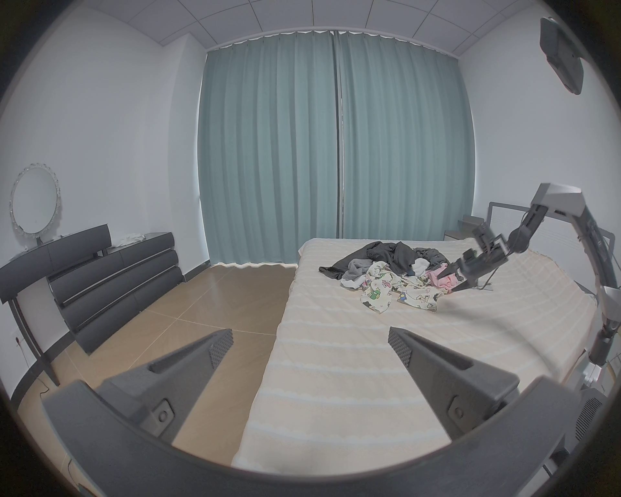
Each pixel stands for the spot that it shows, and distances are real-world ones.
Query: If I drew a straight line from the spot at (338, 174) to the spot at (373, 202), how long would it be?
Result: around 0.45 meters
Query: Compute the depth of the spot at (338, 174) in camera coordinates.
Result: around 1.58 meters
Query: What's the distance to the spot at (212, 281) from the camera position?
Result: around 1.61 meters
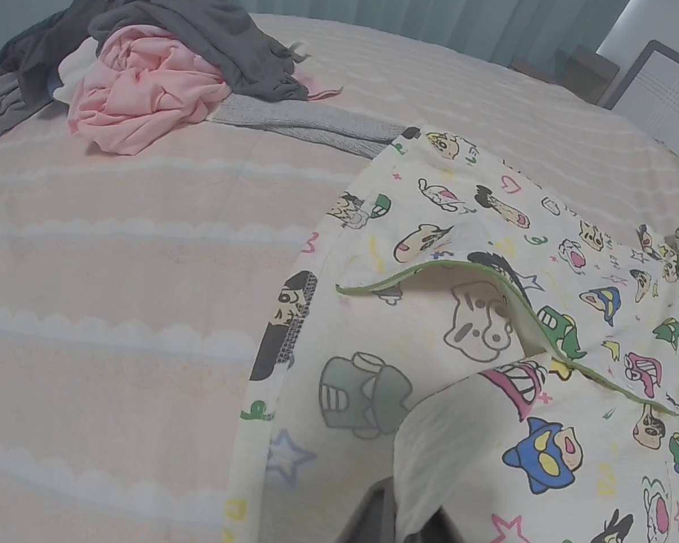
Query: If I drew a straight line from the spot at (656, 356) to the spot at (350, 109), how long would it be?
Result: around 0.42 meters
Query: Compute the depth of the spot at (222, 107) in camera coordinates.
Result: around 0.30 meters
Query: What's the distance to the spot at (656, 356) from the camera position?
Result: around 0.16 meters
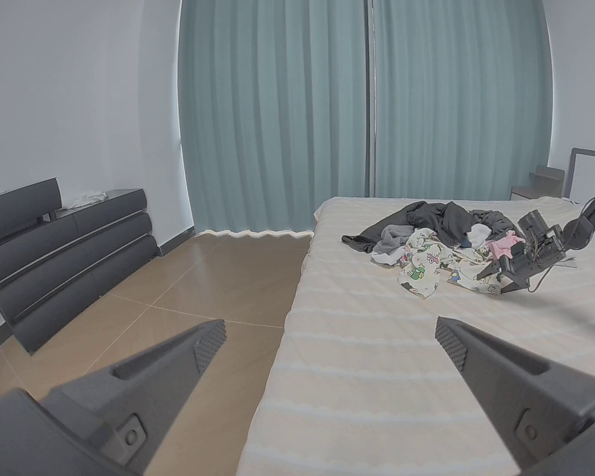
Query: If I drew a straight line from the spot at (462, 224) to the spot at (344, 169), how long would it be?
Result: around 1.14 meters
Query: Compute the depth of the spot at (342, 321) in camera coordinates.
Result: around 0.47 meters
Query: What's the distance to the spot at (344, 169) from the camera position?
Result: around 1.62 meters
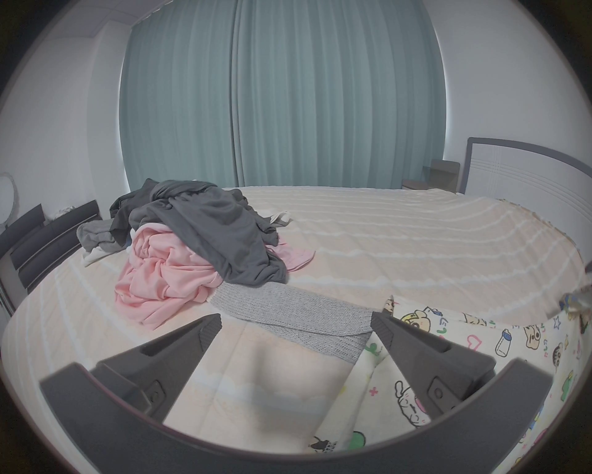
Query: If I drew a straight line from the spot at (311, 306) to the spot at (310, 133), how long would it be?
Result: around 1.20 meters
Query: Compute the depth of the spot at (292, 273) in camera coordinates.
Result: around 0.24 meters
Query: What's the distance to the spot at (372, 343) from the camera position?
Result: around 0.12 meters
